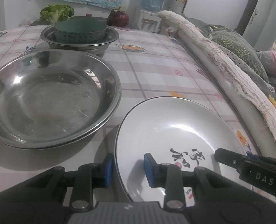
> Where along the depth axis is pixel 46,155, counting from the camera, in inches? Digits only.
6.0
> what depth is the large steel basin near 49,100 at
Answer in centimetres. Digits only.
20.5
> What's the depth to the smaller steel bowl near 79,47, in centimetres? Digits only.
26.0
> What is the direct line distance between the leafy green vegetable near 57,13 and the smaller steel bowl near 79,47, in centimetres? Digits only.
47.3
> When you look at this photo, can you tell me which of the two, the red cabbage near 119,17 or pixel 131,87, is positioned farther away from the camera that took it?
red cabbage near 119,17
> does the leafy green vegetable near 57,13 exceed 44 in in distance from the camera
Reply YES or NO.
NO
